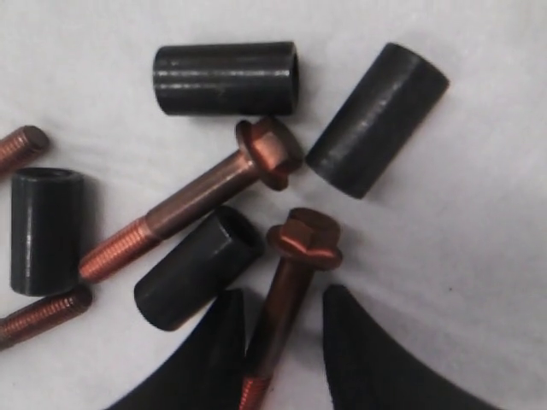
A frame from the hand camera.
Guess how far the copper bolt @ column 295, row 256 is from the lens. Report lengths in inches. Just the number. 4.0
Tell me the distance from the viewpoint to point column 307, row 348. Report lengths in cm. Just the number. 12.1
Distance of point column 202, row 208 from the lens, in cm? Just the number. 10.8
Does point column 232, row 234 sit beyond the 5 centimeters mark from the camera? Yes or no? Yes
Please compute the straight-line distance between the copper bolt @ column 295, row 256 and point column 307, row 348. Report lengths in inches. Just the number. 1.4
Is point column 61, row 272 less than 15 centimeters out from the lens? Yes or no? Yes
